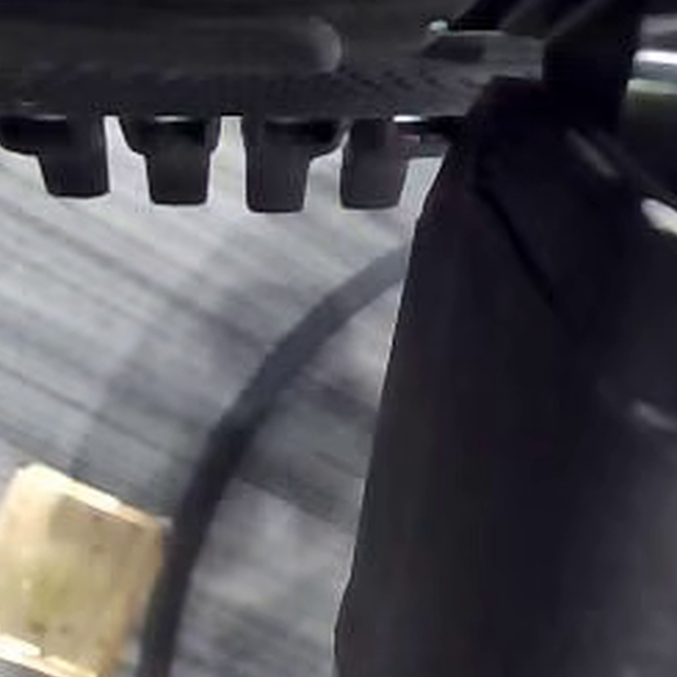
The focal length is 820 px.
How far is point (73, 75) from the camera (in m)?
0.079
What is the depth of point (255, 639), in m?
0.631
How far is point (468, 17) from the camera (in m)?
0.060
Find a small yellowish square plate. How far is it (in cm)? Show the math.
Position in the image: (62, 573)
Endpoints: (18, 662), (103, 492)
Apparent size = √((103 - 18)² + (662 - 492)²) = 190 px
Real size ≈ 13.0 cm
Distance = focal length · real size / apparent size = 820 · 13.0 / 190 = 56.1 cm
